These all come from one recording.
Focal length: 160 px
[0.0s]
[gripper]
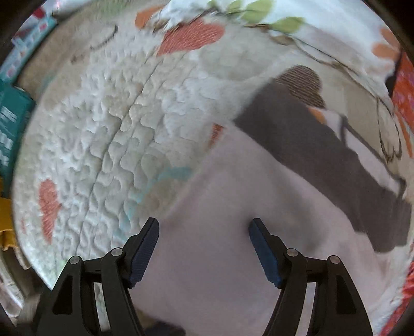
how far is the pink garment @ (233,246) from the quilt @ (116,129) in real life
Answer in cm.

15.8

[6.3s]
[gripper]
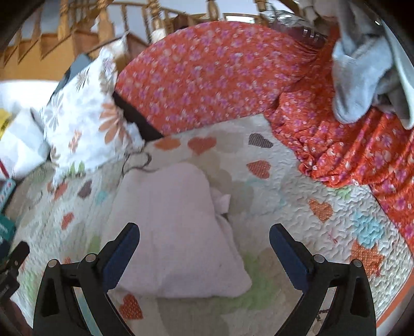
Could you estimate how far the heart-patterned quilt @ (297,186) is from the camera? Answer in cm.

30.3

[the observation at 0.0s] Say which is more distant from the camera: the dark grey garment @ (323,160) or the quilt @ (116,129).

quilt

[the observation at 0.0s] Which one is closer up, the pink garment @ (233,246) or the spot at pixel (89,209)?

pink garment @ (233,246)

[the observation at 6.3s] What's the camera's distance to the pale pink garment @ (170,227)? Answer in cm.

22.0

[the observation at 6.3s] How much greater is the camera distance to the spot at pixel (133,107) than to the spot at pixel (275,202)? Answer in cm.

19.1

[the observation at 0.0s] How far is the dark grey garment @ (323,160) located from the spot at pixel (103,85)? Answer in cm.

25.9

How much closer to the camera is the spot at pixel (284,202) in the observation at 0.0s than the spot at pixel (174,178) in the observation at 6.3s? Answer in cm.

20.5

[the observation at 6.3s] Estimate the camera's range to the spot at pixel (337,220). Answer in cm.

21.8

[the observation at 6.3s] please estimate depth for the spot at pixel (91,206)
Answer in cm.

34.3

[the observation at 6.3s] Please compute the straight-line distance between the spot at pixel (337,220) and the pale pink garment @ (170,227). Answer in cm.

30.3

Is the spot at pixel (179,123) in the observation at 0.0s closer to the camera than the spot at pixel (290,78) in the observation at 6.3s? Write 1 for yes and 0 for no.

1

